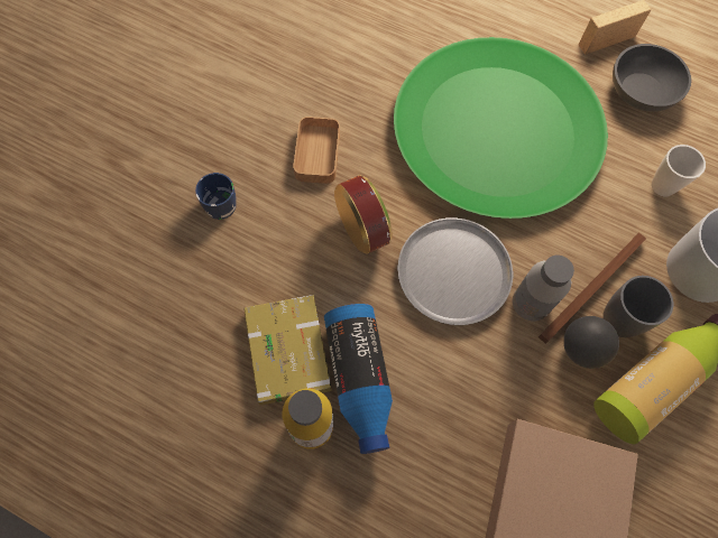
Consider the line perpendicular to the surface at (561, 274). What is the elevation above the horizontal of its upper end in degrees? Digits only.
90
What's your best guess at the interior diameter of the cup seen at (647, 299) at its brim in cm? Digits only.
5.1
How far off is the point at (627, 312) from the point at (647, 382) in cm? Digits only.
7.4
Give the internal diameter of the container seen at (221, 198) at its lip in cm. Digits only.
4.0
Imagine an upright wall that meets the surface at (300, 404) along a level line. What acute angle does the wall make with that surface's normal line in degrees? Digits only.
0
